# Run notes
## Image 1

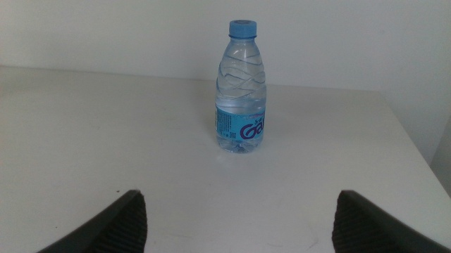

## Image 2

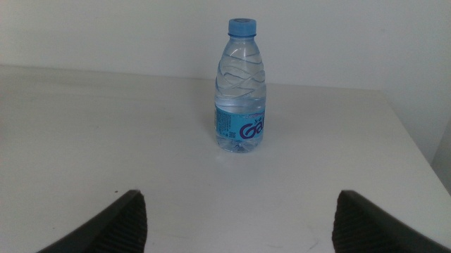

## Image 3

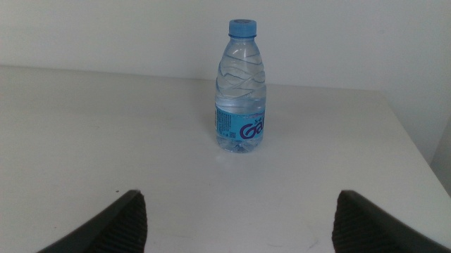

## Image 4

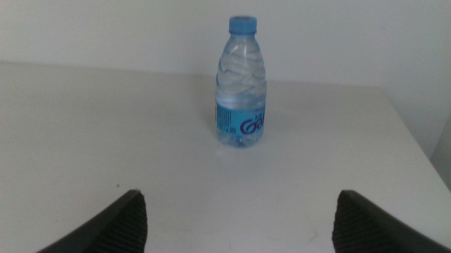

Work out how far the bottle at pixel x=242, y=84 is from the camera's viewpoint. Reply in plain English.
Measured from the camera, the bottle at pixel x=242, y=84 is 14.9 inches away.

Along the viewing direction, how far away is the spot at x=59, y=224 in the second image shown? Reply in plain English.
The camera is separated from the spot at x=59, y=224 in the second image shown by 12.4 inches.

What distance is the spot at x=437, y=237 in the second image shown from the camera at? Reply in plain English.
From where the picture was taken, the spot at x=437, y=237 in the second image shown is about 12.2 inches away.

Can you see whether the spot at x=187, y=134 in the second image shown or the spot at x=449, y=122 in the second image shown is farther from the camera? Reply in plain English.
Between the spot at x=187, y=134 in the second image shown and the spot at x=449, y=122 in the second image shown, the more distant from the lens is the spot at x=449, y=122 in the second image shown.

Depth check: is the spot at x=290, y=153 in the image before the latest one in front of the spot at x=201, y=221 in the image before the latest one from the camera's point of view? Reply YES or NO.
NO

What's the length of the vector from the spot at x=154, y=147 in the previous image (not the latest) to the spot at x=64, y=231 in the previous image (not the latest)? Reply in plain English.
The 3D distance between the spot at x=154, y=147 in the previous image (not the latest) and the spot at x=64, y=231 in the previous image (not the latest) comes to 6.1 inches.

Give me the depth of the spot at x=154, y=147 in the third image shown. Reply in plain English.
The estimated depth of the spot at x=154, y=147 in the third image shown from the camera is 17.1 inches.

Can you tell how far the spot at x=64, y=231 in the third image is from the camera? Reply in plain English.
The depth of the spot at x=64, y=231 in the third image is 12.2 inches.

